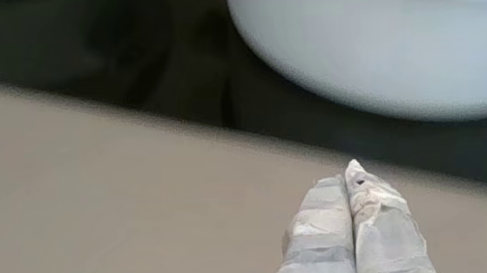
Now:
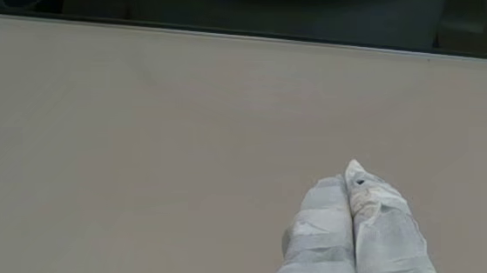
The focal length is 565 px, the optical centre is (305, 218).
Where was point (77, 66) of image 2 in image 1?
[173, 179]
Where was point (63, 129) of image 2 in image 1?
[152, 253]
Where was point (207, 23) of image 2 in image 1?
[302, 139]
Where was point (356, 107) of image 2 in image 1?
[439, 259]
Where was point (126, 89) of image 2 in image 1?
[216, 211]
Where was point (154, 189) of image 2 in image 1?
out of view
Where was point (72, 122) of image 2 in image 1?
[161, 245]
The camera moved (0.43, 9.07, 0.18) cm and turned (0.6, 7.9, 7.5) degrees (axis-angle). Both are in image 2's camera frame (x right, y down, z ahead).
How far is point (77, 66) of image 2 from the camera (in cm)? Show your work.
In image 1: (173, 179)
Lens distortion: small
Without the rotation = (173, 179) rotated by (-0.6, -7.9, -7.5) degrees = (84, 207)
Shift in y = 207 − 66 = 141 px
Pixels from centre = 207 − 218 = -11 px
Depth = (focal length × move down − pixels from centre × move ahead) ÷ shift = (565 × 9.07 − (-11) × 0.18) ÷ 141 = (5124.55 − (-1.98)) ÷ 141 = 5126.53 ÷ 141 = 36.4 cm
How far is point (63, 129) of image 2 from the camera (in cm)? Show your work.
In image 1: (152, 253)
Lens distortion: small
Without the rotation = (152, 253) rotated by (-0.6, -7.9, -7.5) degrees = (71, 287)
Shift in y = 287 − 129 = 158 px
Pixels from centre = 287 − 218 = 69 px
Depth = (focal length × move down − pixels from centre × move ahead) ÷ shift = (565 × 9.07 − 69 × 0.18) ÷ 158 = (5124.55 − 12.42) ÷ 158 = 5112.13 ÷ 158 = 32.4 cm
